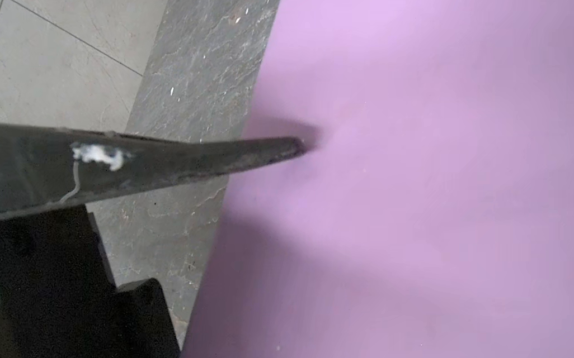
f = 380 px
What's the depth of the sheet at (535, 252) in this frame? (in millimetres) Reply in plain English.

From the viewpoint of this photo, the sheet at (535, 252) is 50mm away.

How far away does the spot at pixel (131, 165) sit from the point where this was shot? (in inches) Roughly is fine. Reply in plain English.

Seen from the camera, the spot at pixel (131, 165) lies at a depth of 3in.

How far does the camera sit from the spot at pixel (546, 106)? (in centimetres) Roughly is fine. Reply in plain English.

The z-distance from the camera to the spot at pixel (546, 106) is 6cm.

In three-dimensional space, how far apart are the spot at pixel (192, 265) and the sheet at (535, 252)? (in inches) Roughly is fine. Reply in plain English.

A straight line from the spot at pixel (192, 265) to the sheet at (535, 252) would be 11in long.

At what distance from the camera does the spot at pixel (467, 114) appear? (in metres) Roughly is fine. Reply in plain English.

Looking through the camera, the spot at pixel (467, 114) is about 0.06m away.

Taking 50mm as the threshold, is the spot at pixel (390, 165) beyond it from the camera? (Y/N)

Y

